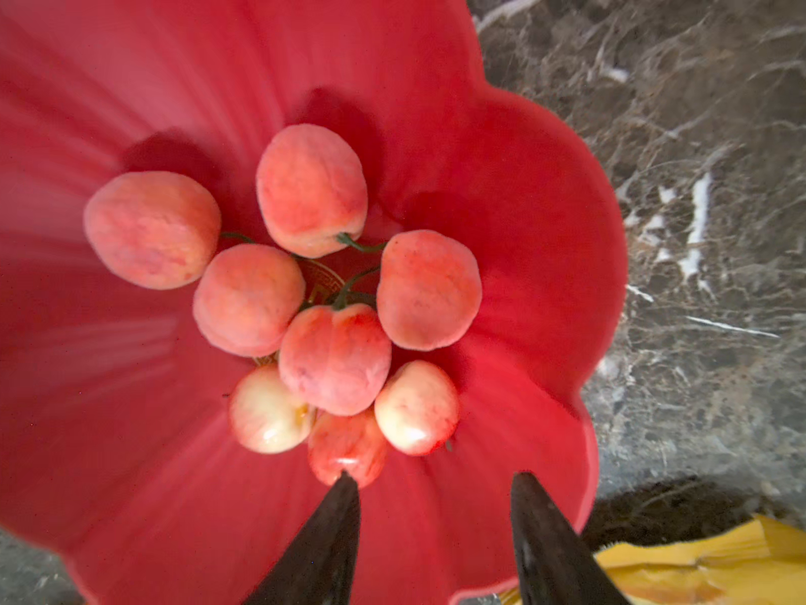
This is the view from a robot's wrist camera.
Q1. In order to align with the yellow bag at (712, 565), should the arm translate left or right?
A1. right

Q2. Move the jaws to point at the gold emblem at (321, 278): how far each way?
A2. left by 5.3 cm and up by 2.7 cm

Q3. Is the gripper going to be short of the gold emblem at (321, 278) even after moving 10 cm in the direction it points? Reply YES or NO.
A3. NO

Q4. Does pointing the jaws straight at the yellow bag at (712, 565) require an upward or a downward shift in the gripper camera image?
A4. down

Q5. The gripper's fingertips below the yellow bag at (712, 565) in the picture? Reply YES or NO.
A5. NO

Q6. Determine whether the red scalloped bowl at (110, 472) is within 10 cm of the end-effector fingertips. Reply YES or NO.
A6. NO

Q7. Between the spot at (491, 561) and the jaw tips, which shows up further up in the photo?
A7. the jaw tips

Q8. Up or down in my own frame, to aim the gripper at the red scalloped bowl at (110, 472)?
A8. down

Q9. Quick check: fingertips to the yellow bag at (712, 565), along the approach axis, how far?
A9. about 2.5 cm

